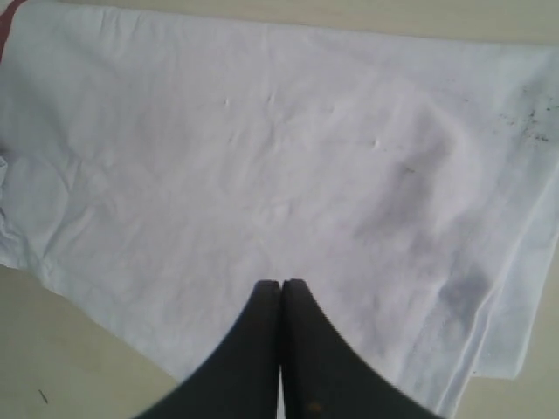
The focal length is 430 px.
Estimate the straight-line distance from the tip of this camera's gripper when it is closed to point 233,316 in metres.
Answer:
0.17

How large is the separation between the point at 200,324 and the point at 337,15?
22.1 cm

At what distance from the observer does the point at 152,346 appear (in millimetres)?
306

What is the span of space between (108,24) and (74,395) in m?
0.30

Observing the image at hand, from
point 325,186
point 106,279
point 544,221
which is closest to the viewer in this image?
point 544,221

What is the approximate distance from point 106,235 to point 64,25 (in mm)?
194

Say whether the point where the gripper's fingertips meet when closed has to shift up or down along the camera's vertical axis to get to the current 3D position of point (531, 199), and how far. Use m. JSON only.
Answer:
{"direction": "up", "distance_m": 0.029}

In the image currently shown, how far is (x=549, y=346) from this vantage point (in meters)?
0.21

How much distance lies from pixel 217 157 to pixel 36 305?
207 millimetres

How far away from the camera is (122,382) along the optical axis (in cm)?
31.5

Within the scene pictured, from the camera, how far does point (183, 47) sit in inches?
12.67

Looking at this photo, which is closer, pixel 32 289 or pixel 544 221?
pixel 544 221

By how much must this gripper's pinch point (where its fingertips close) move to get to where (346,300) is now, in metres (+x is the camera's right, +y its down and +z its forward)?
(0.040, 0.031, 0.132)

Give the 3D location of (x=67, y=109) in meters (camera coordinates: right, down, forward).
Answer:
(-0.177, -0.071, 0.364)

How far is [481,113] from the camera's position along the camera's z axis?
229 millimetres

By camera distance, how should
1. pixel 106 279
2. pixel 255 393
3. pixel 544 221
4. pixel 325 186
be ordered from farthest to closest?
pixel 106 279 > pixel 325 186 > pixel 544 221 > pixel 255 393

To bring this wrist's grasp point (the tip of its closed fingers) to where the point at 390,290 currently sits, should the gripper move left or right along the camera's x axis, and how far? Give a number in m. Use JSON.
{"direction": "right", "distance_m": 0.064}

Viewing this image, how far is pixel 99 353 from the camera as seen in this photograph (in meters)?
0.33

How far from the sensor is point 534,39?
0.22m

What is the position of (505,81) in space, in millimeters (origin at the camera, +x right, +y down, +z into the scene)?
(118, -58, 226)

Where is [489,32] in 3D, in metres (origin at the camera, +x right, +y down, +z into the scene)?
(0.113, -0.086, 0.232)

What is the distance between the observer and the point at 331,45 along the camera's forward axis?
27.1cm

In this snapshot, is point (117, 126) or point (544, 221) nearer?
point (544, 221)

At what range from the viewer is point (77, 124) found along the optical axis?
357mm

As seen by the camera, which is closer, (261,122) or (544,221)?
(544,221)

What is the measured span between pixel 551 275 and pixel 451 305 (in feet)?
0.16
